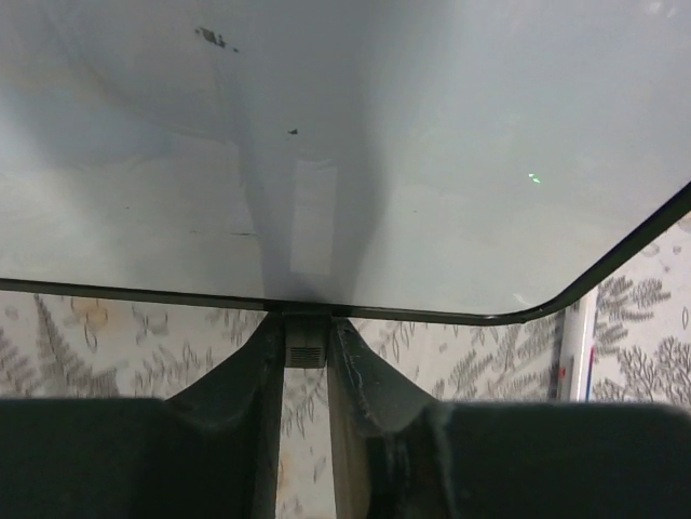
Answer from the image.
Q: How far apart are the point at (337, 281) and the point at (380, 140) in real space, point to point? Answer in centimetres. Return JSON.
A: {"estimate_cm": 5}
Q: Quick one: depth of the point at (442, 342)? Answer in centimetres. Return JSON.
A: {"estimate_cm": 17}
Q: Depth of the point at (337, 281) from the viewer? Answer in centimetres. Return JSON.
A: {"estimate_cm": 13}
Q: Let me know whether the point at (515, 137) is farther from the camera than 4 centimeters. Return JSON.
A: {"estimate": true}
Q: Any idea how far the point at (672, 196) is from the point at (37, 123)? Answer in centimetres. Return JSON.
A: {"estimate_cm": 12}
